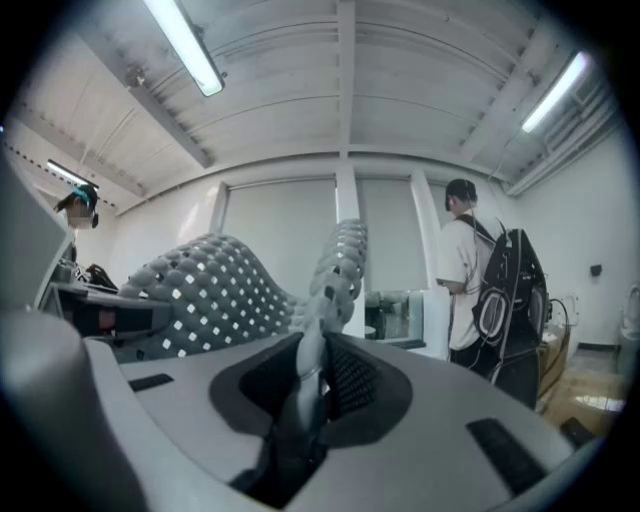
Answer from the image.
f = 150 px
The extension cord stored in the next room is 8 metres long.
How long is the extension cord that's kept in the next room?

The extension cord is 8 metres long.

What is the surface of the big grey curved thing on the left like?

Bumpy, with small whitish diamond-shaped spots

Is the point at column 275, row 126 more than 1.8 feet from where the picture was taken? Answer yes or no.

Yes

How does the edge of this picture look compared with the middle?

The corners are black and the view is curved, like a fisheye lens, while the middle is fairly clear.

the depth at the spot at pixel column 214, row 286, in feet?

0.6 feet

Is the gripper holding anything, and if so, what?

Nothing clearly visible

How far off is the spot at pixel column 214, row 286 from the point at column 275, row 126, in feet?

6.3 feet

